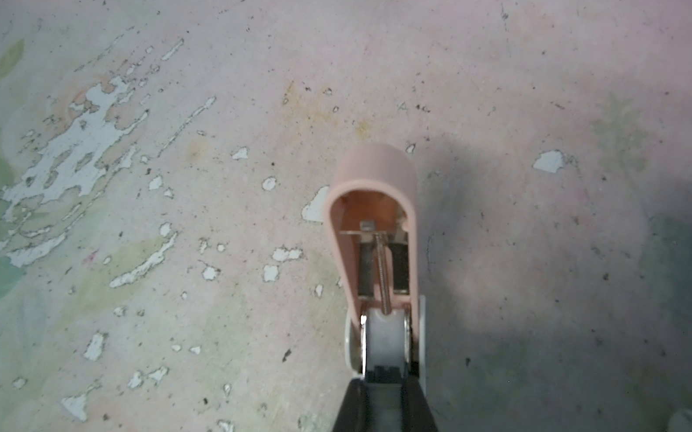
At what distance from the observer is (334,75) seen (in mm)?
156

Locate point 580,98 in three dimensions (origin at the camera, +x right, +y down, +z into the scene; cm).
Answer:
(10.5, -4.9, 12.2)

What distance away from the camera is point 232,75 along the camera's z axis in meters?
0.17

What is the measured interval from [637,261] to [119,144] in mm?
255

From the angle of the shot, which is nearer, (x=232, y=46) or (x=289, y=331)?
(x=289, y=331)

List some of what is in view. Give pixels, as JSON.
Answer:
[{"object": "stapler", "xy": [375, 222]}]

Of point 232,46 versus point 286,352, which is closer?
point 286,352

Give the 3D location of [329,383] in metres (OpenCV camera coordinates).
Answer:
(-0.006, 0.064, 0.121)

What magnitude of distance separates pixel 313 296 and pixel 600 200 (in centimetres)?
12.6

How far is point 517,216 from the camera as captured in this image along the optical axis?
0.383 ft

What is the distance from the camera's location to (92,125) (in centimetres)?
18.9

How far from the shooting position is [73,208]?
0.18m

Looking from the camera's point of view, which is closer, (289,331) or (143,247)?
(289,331)

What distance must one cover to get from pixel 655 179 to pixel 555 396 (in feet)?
0.30

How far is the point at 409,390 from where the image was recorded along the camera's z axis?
0.08 m

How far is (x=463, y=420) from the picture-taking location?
0.10 m

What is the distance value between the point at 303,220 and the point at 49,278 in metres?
0.14

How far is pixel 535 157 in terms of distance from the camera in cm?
12.1
